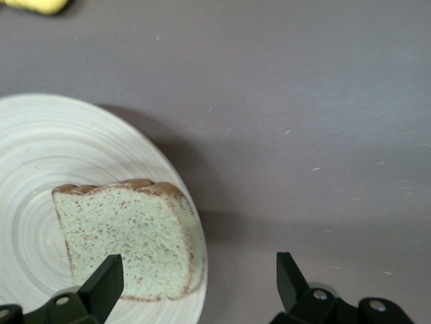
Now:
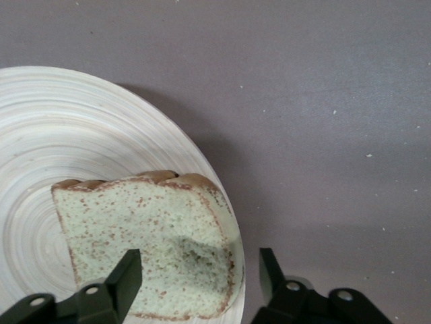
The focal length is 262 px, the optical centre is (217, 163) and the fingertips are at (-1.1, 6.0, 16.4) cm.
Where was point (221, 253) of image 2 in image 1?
[183, 246]
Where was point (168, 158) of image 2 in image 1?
[146, 169]
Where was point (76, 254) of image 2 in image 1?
[71, 246]
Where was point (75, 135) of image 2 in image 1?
[72, 148]
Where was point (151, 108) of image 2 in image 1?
[132, 129]
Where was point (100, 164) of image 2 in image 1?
[92, 172]
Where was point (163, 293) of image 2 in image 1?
[140, 279]
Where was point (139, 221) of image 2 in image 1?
[121, 220]
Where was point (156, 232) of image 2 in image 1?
[134, 229]
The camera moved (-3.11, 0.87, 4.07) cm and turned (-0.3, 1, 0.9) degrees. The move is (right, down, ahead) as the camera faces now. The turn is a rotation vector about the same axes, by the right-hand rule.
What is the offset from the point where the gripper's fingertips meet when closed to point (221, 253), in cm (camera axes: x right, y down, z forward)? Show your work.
Match in image 1: (183, 246)
Lens distortion: small
With the camera's turn undone = (183, 246) rotated by (0.3, -1, -0.9) degrees = (180, 245)
Parallax in x = 180 - 221 = -41 px
Pixels from centre = 180 - 217 = -37 px
Depth = (focal length * move right - pixels from centre * move ahead) / parallax = (262 * (-3.11) - (-37) * 4.07) / (-41) = (-814.82 - (-150.59)) / (-41) = -664.23 / (-41) = 16.2 cm
Right of the camera = (x - centre x) * depth / focal length = (221 - 217) * 16.2 / 262 = 0.2 cm
Down from the camera = (y - centre y) * depth / focal length = (253 - 163) * 16.2 / 262 = 5.6 cm
Offset = (right, down, depth) - fingertips = (0.2, 5.6, 16.2) - (-1.1, 6.0, 16.4) = (1.3, -0.4, -0.2) cm
Would closing now pinch that exact spot? yes
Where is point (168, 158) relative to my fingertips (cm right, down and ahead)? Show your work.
Match in image 1: (146, 169)
Lens distortion: small
With the camera's turn undone = (146, 169) rotated by (0.3, -1, -0.9) degrees = (141, 169)
Parallax in x = 141 - 168 = -27 px
Pixels from centre = 141 - 217 = -76 px
Depth = (focal length * move right - pixels from centre * move ahead) / parallax = (262 * (-3.11) - (-76) * 4.07) / (-27) = (-814.82 - (-309.32)) / (-27) = -505.5 / (-27) = 18.7 cm
Right of the camera = (x - centre x) * depth / focal length = (168 - 217) * 18.7 / 262 = -3.5 cm
Down from the camera = (y - centre y) * depth / focal length = (158 - 163) * 18.7 / 262 = -0.4 cm
Offset = (right, down, depth) - fingertips = (-3.5, -0.4, 18.7) - (-1.1, 6.0, 16.4) = (-2.4, -6.4, 2.3) cm
Would closing now pinch that exact spot? no
